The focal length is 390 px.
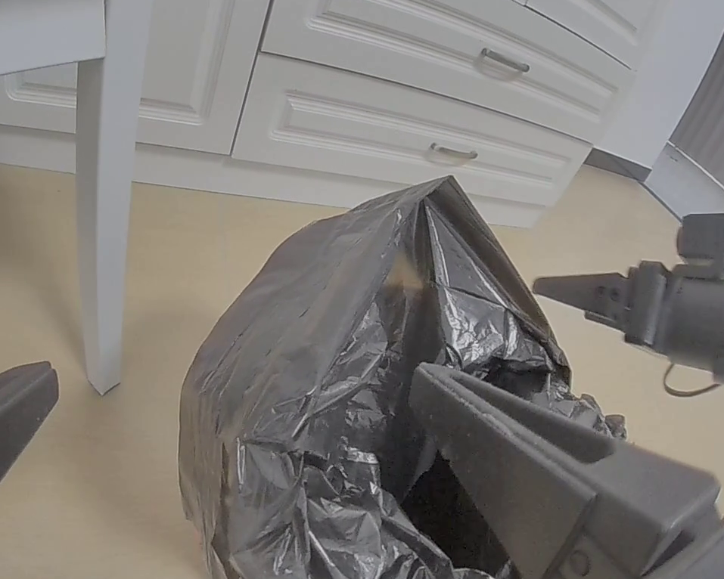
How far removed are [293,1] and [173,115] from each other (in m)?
0.237

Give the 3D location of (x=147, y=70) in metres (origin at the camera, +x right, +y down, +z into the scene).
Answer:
(-0.274, -0.285, 0.408)

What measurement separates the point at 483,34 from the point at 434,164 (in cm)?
24.9

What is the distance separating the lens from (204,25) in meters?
0.390

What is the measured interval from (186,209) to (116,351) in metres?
0.326

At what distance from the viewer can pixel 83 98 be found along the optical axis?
0.138m

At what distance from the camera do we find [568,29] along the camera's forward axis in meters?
0.592

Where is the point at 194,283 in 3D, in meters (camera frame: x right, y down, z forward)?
(-0.217, -0.002, 0.490)

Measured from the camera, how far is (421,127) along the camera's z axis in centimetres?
64.7

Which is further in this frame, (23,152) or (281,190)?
(281,190)

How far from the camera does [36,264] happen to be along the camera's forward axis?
380 mm

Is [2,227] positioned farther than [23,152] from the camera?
No

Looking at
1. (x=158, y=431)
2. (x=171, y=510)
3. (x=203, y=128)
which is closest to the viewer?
(x=171, y=510)

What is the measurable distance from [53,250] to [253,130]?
341 mm

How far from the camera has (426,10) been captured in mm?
478

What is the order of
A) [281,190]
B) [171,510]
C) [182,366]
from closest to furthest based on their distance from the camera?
[171,510], [182,366], [281,190]

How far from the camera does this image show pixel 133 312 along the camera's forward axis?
0.419m

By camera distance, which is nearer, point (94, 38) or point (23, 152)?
point (94, 38)

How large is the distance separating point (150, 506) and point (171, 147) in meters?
0.481

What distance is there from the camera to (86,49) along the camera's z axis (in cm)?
11.1

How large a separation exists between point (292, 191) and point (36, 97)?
17.64 inches

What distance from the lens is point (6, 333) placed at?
12.48 inches

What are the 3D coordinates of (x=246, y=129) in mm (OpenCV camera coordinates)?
(-166, -237, 536)
